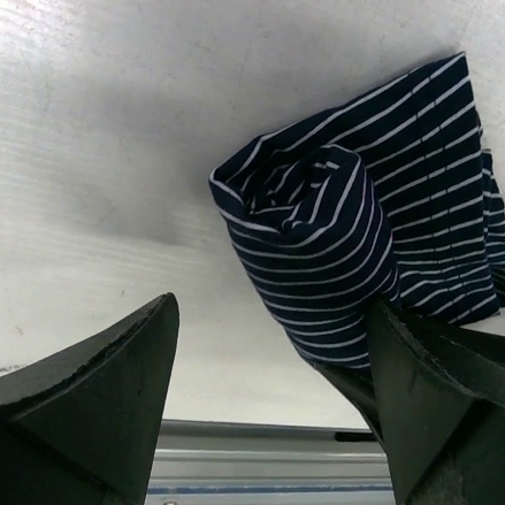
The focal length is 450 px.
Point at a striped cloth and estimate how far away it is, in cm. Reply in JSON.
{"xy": [351, 206], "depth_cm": 13.3}
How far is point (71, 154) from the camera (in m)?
0.138
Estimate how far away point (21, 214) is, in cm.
14.9
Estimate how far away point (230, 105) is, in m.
0.135
